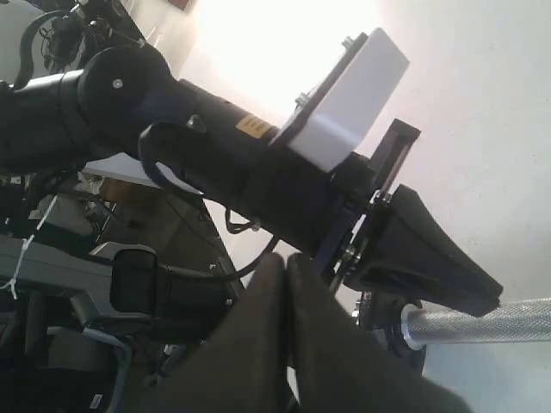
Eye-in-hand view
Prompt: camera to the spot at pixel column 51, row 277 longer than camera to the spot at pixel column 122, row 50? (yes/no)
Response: Yes

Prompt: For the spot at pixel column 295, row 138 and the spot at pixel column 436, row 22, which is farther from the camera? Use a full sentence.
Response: Out of the spot at pixel column 295, row 138 and the spot at pixel column 436, row 22, the one further from the camera is the spot at pixel column 436, row 22.

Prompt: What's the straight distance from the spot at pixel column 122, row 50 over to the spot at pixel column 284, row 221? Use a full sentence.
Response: The 3D distance between the spot at pixel column 122, row 50 and the spot at pixel column 284, row 221 comes to 13.3 centimetres.

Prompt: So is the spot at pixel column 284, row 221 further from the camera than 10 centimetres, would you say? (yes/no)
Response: Yes

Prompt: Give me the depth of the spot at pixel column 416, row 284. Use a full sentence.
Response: The depth of the spot at pixel column 416, row 284 is 22.4 centimetres.

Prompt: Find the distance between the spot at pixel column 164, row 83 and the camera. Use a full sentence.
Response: The spot at pixel column 164, row 83 appears at a camera distance of 24.4 centimetres.

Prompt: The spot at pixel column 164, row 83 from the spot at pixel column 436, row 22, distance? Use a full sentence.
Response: The actual distance between the spot at pixel column 164, row 83 and the spot at pixel column 436, row 22 is close to 33.9 centimetres.

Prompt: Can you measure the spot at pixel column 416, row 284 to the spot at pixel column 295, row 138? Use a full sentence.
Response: The straight-line distance between the spot at pixel column 416, row 284 and the spot at pixel column 295, row 138 is 10.1 centimetres.

